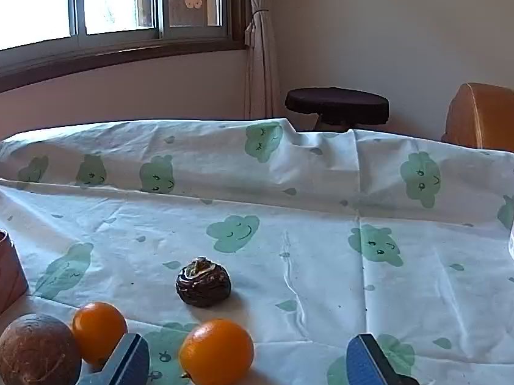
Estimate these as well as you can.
If the brown round fruit located at (39, 362) is towed to the right on screen, is it being pulled toward the orange located at (215, 351)?
1. no 2. yes
2.

If the camera wanted to lean toward the brown round fruit located at (39, 362), which way would it lean, right or left?
1. right 2. left
2.

